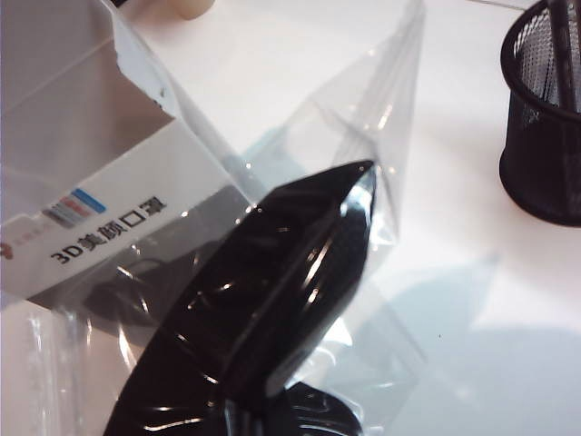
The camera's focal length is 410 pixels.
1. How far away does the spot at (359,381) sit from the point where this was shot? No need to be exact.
25 cm
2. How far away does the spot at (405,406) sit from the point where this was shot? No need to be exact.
23 cm
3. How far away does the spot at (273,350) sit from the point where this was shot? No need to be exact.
9 cm
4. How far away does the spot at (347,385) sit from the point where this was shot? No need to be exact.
25 cm
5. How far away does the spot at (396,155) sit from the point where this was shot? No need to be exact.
31 cm
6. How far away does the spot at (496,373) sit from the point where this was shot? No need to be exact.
22 cm
